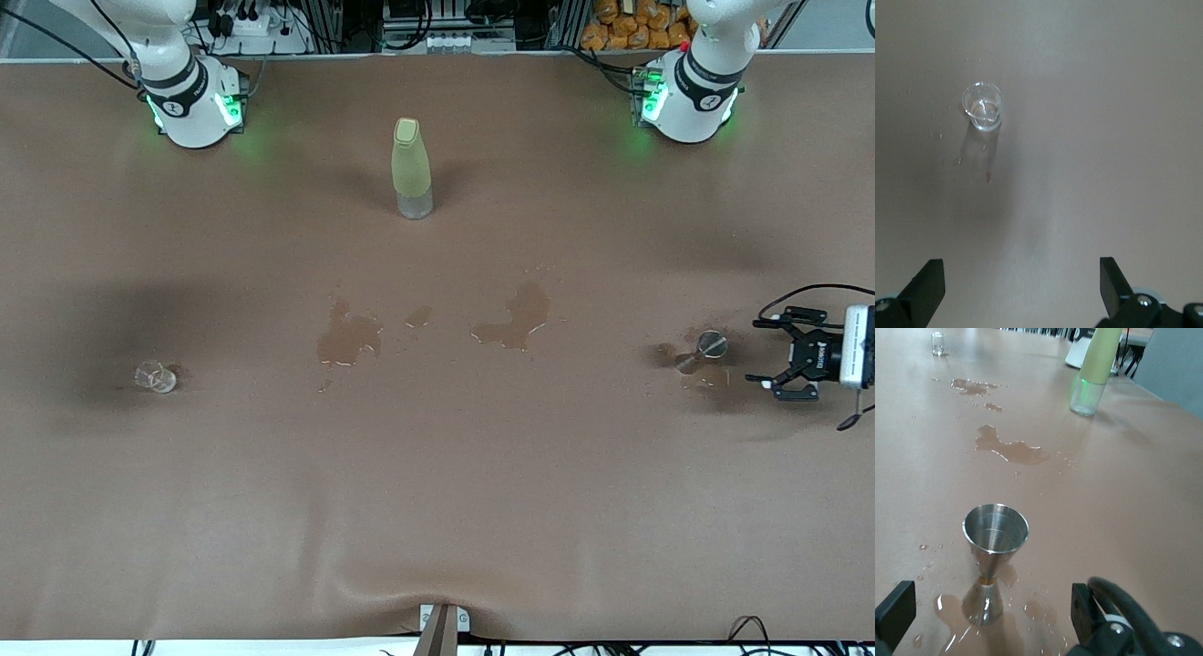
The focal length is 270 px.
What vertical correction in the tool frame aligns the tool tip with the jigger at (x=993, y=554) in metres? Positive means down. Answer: -0.02
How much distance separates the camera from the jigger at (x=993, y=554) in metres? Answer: 0.18
